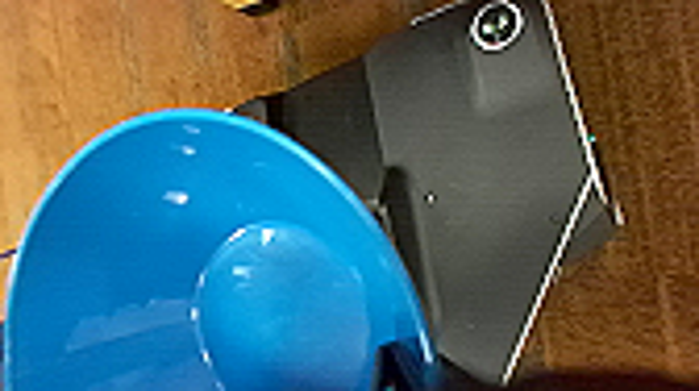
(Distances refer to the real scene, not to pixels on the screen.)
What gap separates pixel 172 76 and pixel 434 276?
1.011 meters

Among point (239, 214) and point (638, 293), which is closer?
point (239, 214)

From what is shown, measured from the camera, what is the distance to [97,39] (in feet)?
4.207

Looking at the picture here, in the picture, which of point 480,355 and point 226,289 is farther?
point 480,355

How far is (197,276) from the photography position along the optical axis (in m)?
0.190

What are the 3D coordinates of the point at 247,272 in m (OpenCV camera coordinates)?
(-0.049, 0.038, 0.183)

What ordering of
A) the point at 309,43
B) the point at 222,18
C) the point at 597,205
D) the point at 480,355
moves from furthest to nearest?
the point at 222,18, the point at 309,43, the point at 480,355, the point at 597,205

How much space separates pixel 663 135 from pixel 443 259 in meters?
0.425

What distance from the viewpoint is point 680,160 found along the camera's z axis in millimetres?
570

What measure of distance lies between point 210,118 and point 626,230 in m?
0.697

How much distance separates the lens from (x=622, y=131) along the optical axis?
601 millimetres

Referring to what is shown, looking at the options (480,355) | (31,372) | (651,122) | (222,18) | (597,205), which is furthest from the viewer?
(222,18)

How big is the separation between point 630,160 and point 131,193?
69.9 cm

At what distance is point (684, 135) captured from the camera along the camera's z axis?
1.854ft

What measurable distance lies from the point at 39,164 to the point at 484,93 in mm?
1793

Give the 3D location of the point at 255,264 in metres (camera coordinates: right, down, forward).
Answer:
(-0.045, 0.033, 0.181)

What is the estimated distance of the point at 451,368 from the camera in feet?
0.337

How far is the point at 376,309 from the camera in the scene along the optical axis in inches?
5.87

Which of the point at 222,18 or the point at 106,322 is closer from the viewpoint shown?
the point at 106,322

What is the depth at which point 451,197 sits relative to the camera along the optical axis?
1.491 ft

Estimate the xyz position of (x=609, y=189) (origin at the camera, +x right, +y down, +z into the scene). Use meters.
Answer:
(0.281, -0.007, 0.405)

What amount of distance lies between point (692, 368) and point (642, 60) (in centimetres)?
48.6

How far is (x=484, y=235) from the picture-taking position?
1.421 feet
